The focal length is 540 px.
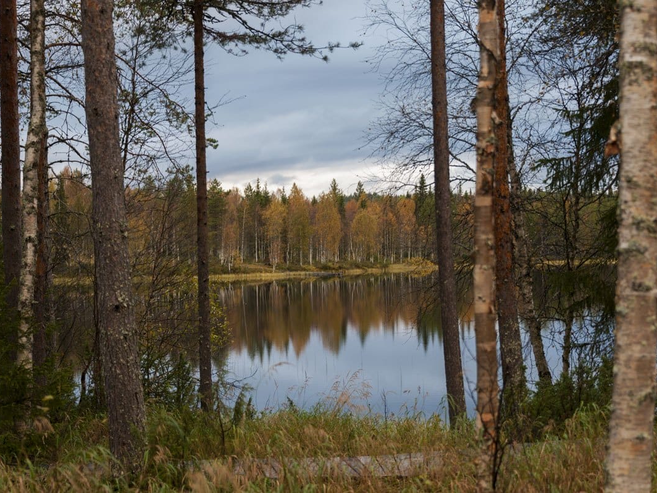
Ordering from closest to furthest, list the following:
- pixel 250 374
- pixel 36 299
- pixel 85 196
pixel 36 299 < pixel 250 374 < pixel 85 196

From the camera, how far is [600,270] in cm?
827

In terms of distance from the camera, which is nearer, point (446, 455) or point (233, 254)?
point (446, 455)

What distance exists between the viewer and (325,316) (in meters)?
33.1

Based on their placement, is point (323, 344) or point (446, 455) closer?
point (446, 455)

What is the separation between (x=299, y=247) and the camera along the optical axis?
67493 millimetres

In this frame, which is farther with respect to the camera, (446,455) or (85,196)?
(85,196)

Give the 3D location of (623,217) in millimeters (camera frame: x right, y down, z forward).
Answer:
(1112, -108, 2014)

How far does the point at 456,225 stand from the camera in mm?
9778

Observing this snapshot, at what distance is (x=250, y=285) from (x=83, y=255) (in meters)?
41.4

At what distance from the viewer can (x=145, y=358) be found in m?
9.03

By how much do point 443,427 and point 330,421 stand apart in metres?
1.16

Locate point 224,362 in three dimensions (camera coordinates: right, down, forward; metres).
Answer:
(-2.67, 2.98, 13.99)

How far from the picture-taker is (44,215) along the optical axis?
8.38 m

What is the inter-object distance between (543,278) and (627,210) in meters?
8.39

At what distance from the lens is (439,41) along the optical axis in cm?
752

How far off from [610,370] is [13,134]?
8.50m

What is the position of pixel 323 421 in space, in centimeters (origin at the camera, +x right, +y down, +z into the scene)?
(-5, 178, 551)

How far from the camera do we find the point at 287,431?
5051mm

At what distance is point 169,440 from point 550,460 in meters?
2.83

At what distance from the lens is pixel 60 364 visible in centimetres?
800

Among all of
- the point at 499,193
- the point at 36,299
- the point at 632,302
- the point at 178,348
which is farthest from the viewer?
the point at 178,348

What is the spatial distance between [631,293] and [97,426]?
6541 mm
